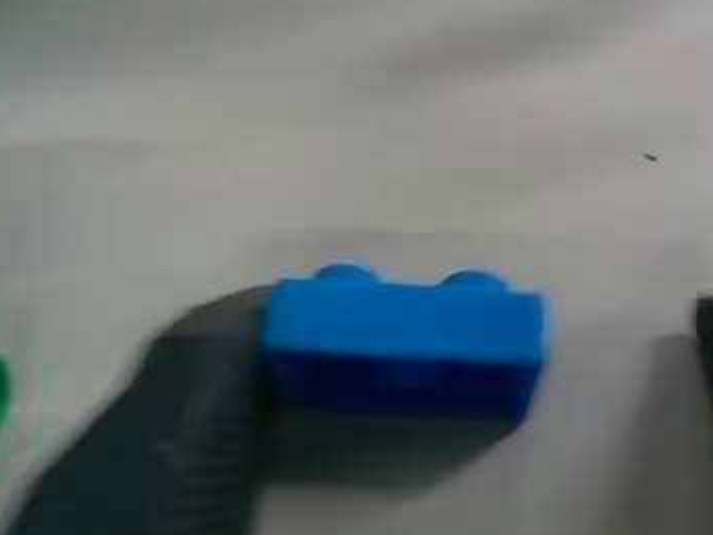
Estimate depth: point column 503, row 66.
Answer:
14.7 cm
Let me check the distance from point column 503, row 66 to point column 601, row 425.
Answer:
7.4 cm
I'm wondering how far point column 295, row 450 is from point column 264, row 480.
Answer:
0.6 cm
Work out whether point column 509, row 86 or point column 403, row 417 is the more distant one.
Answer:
point column 509, row 86
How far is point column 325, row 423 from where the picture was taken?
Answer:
10.6 cm
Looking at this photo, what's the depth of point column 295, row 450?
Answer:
10.4 cm
